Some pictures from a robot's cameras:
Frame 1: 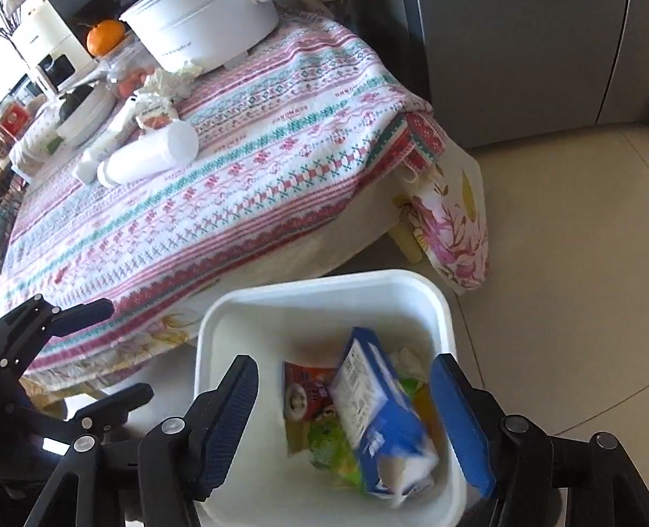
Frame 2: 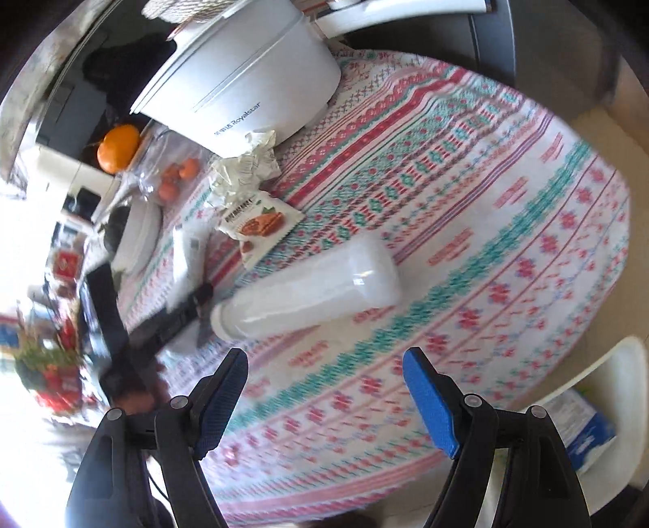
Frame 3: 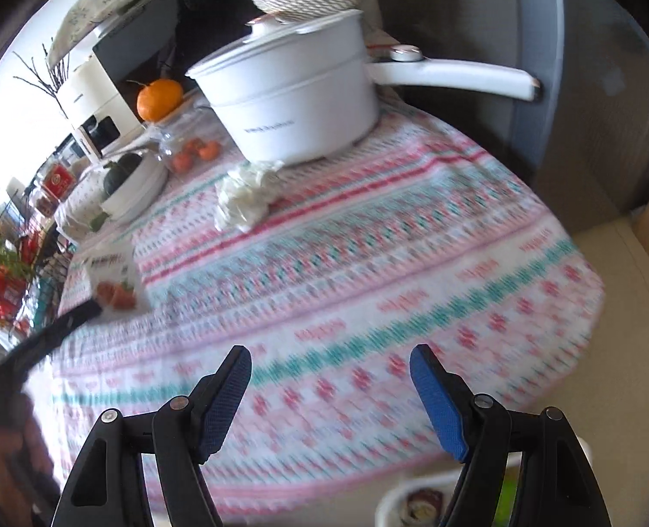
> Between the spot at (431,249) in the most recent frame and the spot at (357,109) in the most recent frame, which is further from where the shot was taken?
The spot at (357,109) in the most recent frame.
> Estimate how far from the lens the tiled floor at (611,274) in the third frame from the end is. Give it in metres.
Around 0.412 m.
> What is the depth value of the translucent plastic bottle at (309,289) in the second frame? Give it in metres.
Around 0.165 m.
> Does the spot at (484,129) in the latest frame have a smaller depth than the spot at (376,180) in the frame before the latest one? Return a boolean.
False
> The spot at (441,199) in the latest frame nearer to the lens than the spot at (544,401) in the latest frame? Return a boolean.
False
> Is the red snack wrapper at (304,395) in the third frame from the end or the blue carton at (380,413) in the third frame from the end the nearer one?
The blue carton.
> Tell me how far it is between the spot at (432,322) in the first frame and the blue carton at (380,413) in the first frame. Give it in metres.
Around 0.103 m.
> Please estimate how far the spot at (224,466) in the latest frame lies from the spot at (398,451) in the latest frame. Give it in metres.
Around 0.142 m.
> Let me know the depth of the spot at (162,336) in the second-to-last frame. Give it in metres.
Around 0.186 m.
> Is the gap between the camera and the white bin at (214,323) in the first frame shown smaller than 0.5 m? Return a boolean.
True
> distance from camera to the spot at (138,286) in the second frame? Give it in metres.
Around 0.405 m.
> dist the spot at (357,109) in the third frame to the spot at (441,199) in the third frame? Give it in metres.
Around 0.151 m.
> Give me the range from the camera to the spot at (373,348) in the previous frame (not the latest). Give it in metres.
Around 0.177 m.
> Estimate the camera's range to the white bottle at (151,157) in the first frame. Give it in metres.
Around 0.319 m.
